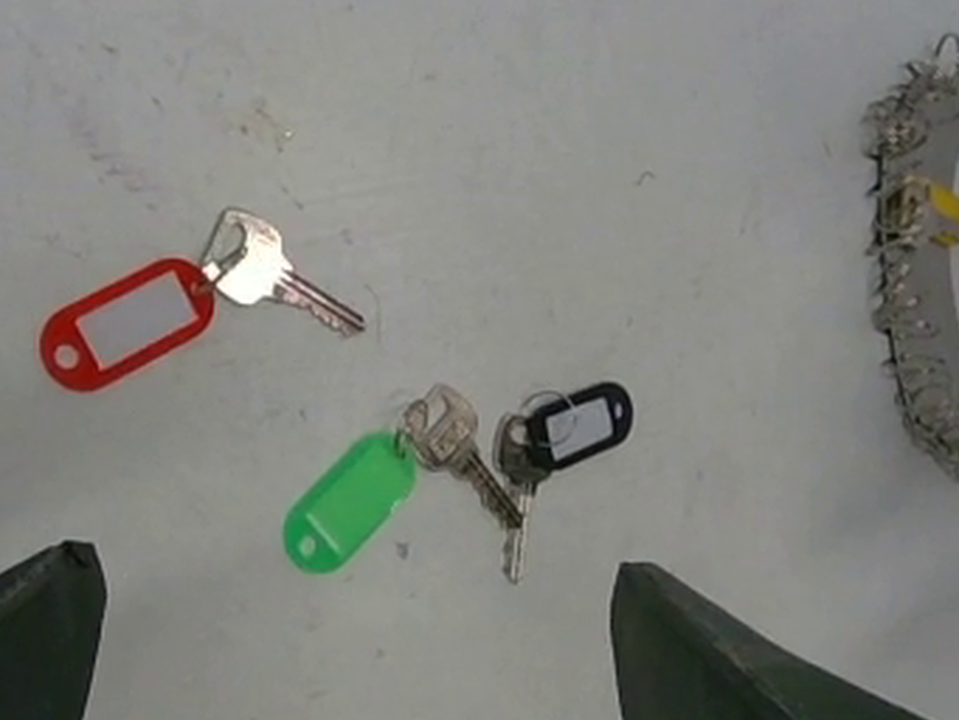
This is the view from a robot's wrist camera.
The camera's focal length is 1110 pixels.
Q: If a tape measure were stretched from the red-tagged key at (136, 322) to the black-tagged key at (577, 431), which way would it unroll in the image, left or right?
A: right
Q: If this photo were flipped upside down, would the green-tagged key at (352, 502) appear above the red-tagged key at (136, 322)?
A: yes
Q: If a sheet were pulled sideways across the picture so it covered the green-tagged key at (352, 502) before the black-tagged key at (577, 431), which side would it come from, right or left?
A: left
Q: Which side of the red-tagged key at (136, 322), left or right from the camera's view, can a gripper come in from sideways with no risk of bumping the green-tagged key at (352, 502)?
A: left
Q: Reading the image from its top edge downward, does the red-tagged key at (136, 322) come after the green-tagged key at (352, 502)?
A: no
